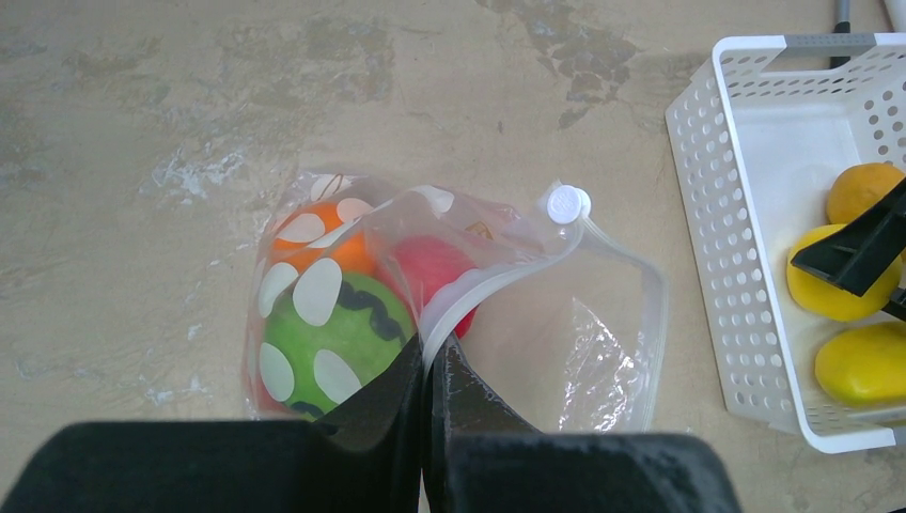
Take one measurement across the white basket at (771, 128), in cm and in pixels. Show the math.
Real size ~ 28.9 cm
Edge pixels: (786, 36), (786, 431)
Size in pixels = 431 - 36 = 395 px
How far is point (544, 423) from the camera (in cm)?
35.0
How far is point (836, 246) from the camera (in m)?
0.331
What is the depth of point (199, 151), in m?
0.356
